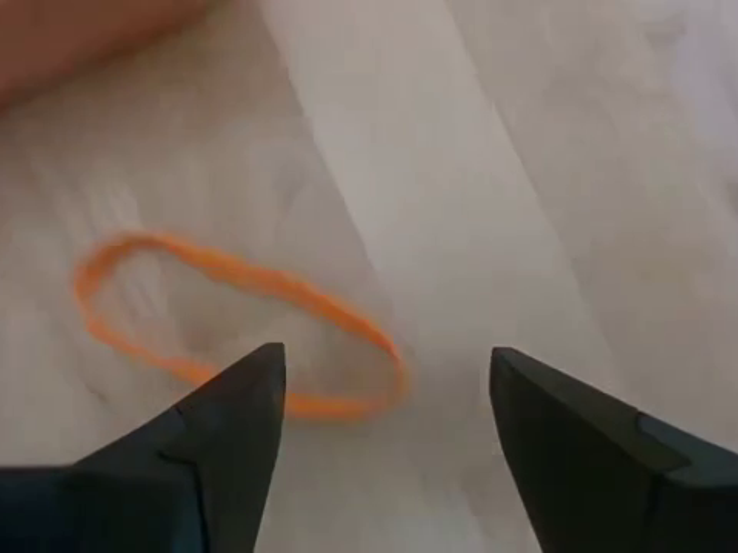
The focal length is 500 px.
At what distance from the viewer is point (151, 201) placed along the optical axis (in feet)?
0.394

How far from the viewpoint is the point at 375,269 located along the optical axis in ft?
0.403

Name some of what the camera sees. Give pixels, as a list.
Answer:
- orange band (237, 326)

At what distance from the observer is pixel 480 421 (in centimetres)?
12.0

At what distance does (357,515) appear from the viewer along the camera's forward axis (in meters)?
0.115

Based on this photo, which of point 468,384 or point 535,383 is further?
point 468,384

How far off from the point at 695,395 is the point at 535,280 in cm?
4.8

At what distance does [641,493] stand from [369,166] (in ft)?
0.297

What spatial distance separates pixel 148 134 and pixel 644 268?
0.426ft

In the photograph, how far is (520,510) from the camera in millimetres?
118

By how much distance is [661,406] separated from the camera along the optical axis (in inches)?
4.89

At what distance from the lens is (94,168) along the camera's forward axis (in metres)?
0.120

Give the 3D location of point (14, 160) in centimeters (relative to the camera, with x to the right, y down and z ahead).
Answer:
(-8.8, -2.9, 11.9)

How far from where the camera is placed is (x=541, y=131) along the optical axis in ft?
0.432

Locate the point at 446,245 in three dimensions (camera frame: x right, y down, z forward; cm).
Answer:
(1.9, -0.8, 12.5)

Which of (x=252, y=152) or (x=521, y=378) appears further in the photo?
(x=252, y=152)
